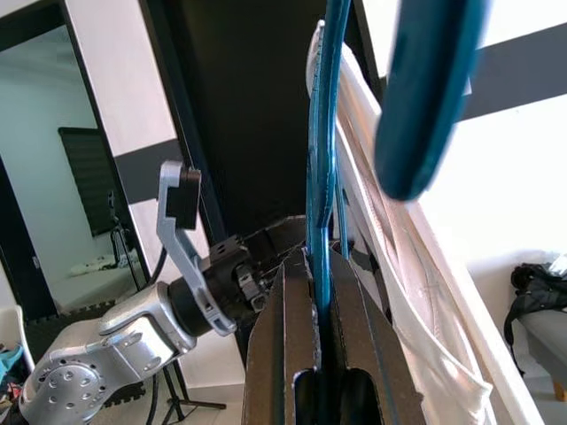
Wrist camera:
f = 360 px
(1) Which is the far one, the surface at column 398, row 169 or the surface at column 357, row 311?
Solution: The surface at column 398, row 169 is further.
(2) Tell me how far into the scene the blue bar seen at column 319, row 220 sits, measured from the camera. Answer in millimetres.
Solution: About 85 millimetres from the camera.
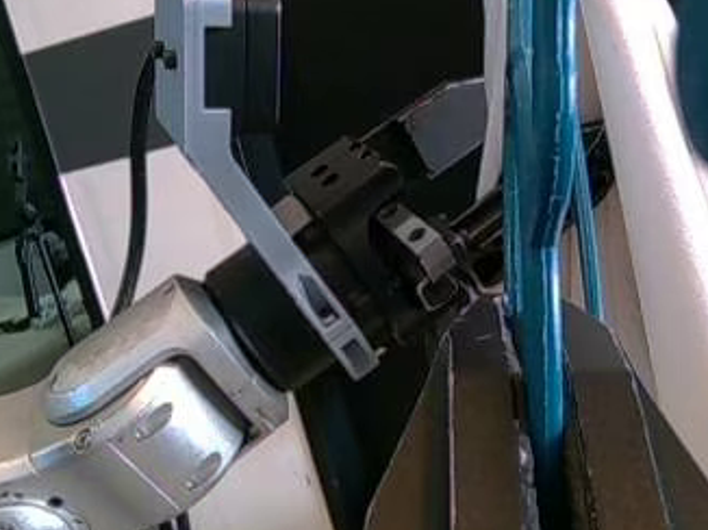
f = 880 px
(3) Which is the far one, the surface at column 27, row 415 or the blue bar seen at column 541, row 233?
Solution: The surface at column 27, row 415 is further.
(4) Tell me how far into the scene the surface at column 266, row 24 sits, measured from the camera. Answer in millimetres.
Solution: About 238 millimetres from the camera.
